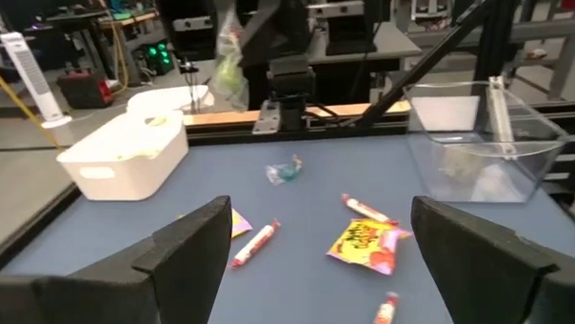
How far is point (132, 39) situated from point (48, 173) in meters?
2.32

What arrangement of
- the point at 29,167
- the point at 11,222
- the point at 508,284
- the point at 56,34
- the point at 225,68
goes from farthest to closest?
the point at 56,34 → the point at 29,167 → the point at 11,222 → the point at 225,68 → the point at 508,284

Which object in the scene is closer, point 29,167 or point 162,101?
point 162,101

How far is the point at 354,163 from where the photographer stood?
20.76 inches

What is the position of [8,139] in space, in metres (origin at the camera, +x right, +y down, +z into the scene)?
(-2.871, -0.230, 3.205)

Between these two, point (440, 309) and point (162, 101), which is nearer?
point (440, 309)

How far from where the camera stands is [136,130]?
636 millimetres

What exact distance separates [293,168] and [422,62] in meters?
0.29

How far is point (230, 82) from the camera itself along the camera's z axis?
0.655 feet

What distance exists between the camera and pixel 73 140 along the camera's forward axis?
115.61 inches

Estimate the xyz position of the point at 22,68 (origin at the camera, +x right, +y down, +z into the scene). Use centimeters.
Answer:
(-263.0, -93.1, 309.1)

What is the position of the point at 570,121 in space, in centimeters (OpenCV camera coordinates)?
(50.9, -7.3, 53.6)

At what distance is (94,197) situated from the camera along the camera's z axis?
1.676 ft

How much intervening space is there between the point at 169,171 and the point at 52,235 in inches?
7.57

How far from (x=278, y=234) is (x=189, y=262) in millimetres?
336

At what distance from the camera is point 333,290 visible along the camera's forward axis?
1.053 ft

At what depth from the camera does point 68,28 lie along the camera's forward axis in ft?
11.40

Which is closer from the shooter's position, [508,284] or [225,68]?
[508,284]

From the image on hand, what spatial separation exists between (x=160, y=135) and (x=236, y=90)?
480mm

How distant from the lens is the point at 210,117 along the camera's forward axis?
0.76 m

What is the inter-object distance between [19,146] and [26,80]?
2.232ft

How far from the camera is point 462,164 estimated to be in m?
0.37

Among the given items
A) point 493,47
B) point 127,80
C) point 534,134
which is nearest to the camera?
point 534,134
